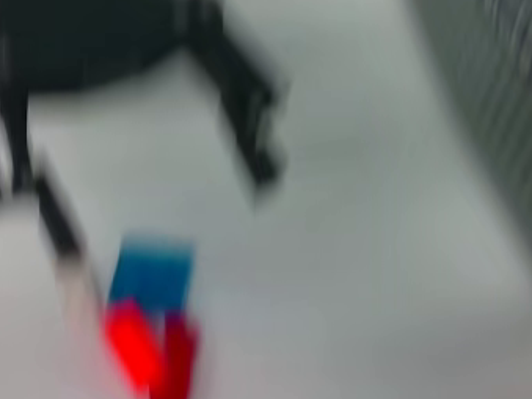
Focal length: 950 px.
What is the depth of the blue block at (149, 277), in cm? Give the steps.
Physical size: about 3.4 cm
Endpoints: (116, 270), (187, 285)
Size in pixels = sqrt((187 - 116)^2 + (285 - 270)^2) = 73 px
Depth = focal length * physical size / size in pixels = 950 * 3.4 / 73 = 44.2 cm
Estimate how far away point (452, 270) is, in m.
0.44
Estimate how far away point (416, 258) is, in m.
0.45
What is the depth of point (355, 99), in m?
0.50
